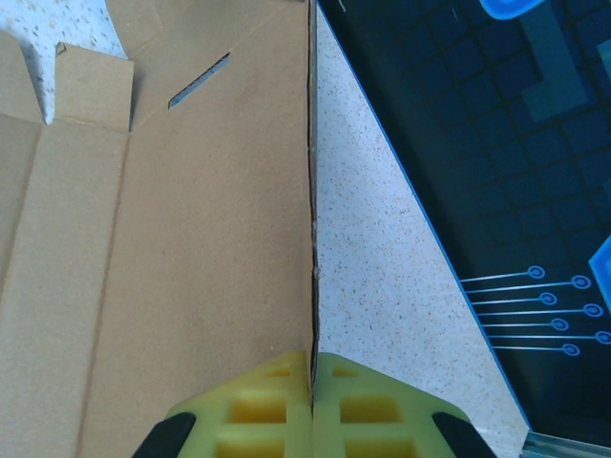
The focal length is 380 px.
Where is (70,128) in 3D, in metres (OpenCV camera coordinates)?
(-0.152, -0.067, 0.238)

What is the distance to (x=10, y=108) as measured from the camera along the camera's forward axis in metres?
0.223

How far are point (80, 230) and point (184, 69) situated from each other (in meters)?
0.116

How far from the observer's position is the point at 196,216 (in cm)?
17.5

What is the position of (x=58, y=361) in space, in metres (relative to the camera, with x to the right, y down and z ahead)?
(-0.138, 0.071, 0.206)

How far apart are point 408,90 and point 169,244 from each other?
34.5 centimetres

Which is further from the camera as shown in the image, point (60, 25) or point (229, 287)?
point (60, 25)

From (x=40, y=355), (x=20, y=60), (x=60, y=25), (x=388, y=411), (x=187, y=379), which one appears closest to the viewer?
(x=388, y=411)

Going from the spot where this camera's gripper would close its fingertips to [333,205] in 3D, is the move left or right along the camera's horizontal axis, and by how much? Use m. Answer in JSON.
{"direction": "right", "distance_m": 0.025}

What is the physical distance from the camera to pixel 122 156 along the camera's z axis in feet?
0.816

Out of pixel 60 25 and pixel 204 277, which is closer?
pixel 204 277

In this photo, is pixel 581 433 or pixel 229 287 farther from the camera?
pixel 581 433

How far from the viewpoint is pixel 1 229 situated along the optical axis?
0.686ft

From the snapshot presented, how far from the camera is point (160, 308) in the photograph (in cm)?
18.0

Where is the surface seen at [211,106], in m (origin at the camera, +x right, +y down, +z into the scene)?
(-0.048, -0.064, 0.187)

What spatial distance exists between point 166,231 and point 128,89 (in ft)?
0.396

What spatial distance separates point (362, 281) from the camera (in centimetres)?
37.7

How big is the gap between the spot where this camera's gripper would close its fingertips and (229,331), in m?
0.058

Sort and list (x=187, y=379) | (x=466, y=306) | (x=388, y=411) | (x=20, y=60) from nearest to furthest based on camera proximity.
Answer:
(x=388, y=411) < (x=187, y=379) < (x=20, y=60) < (x=466, y=306)

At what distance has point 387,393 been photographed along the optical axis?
70 millimetres

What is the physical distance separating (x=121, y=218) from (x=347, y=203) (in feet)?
0.727

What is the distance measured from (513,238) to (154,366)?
1.323 feet

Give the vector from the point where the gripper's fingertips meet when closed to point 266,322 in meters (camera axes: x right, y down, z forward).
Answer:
(-0.015, -0.004, 0.036)

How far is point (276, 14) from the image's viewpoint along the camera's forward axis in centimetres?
16.5

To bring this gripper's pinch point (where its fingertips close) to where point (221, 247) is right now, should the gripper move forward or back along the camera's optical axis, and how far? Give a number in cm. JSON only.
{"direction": "forward", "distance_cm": 6.3}

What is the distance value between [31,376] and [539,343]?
1.713 ft

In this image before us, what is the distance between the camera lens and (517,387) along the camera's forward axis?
522 mm
